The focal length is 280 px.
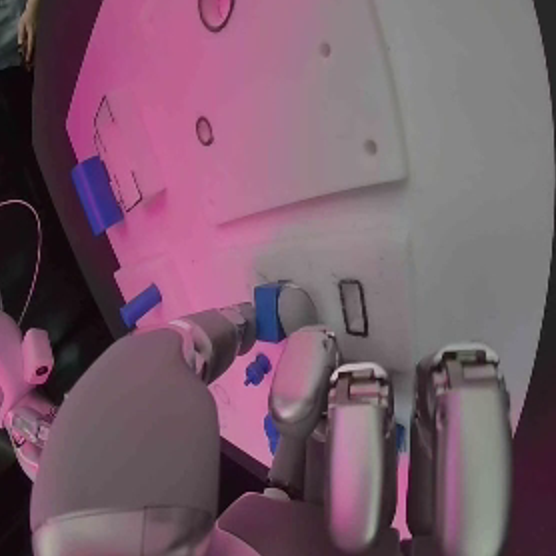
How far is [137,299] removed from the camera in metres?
0.223

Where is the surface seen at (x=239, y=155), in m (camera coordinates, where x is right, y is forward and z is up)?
(-0.018, 0.129, 0.048)

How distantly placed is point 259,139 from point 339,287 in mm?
64

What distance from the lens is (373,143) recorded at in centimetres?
9.1

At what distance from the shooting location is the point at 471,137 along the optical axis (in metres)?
0.075

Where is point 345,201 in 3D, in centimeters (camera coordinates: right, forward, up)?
(2.8, 11.3, 2.7)

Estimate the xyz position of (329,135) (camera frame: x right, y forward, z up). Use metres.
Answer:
(0.019, 0.099, 0.044)

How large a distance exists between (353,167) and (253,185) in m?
0.051

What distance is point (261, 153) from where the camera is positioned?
120mm

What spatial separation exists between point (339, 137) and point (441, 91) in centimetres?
3.8

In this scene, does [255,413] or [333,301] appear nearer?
[333,301]

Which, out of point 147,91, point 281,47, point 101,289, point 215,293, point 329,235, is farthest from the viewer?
point 101,289

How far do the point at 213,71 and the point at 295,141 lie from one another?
0.052m

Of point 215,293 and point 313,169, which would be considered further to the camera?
point 215,293

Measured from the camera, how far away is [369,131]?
0.090 m

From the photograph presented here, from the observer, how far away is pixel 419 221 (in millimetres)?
96

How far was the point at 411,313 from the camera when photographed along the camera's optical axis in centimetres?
10.8

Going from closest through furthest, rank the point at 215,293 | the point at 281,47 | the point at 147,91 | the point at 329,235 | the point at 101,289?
the point at 281,47 < the point at 329,235 < the point at 147,91 < the point at 215,293 < the point at 101,289

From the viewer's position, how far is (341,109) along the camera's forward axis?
92 millimetres

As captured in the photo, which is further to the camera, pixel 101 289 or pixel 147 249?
pixel 101 289

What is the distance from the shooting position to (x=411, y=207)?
0.097 meters

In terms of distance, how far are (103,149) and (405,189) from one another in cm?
22.6

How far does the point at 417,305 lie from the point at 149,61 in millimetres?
183
